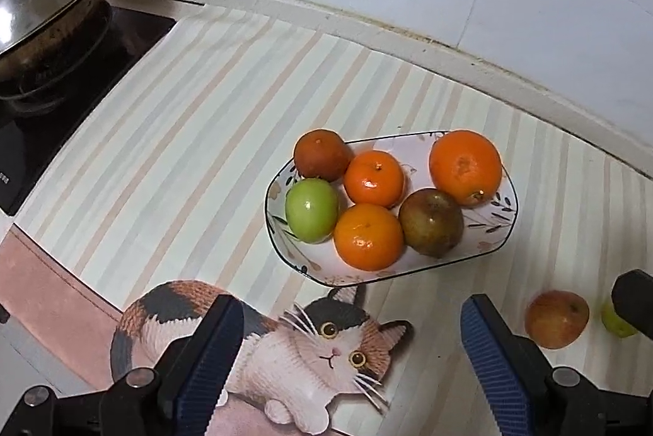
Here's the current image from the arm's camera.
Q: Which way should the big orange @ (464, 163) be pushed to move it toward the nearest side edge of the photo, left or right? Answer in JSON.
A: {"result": "right"}
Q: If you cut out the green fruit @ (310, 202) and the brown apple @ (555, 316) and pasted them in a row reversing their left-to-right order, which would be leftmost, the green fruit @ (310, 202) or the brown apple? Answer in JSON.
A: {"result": "the brown apple"}
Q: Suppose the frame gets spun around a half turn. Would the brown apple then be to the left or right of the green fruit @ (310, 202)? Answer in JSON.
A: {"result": "left"}
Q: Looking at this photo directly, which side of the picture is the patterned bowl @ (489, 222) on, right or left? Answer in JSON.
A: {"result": "right"}
